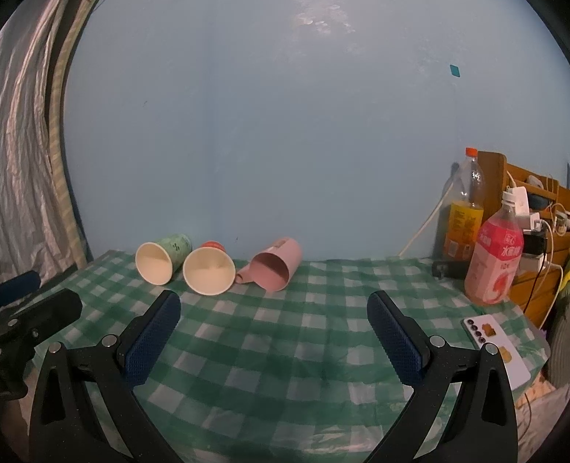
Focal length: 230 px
> Tell me the distance between the camera and the surface at (126,312). (in cm) No need to be exact.
29
> Which one is closer up, the surface at (429,284) or the surface at (376,196)?
surface at (429,284)
> Give the depth of the surface at (232,121) relative to the camera. (in cm) No need to be exact.
42
> How far off is the surface at (302,88) from whoever took this picture? (in cm) No need to be exact.
39
> Estimate, in the real 3D scene, the distance from the surface at (376,196) to the surface at (126,312). (in cm) No need to be exact.
53
> What's the distance to the surface at (403,184) from the camera position? (in cm) No need to be exact.
43
> How far is the surface at (374,107) from me, looking through this camera? (in cm) No need to be exact.
39
> I want to know how far the surface at (374,107) is from the surface at (429,284). (in cm) No need to be exact.
37
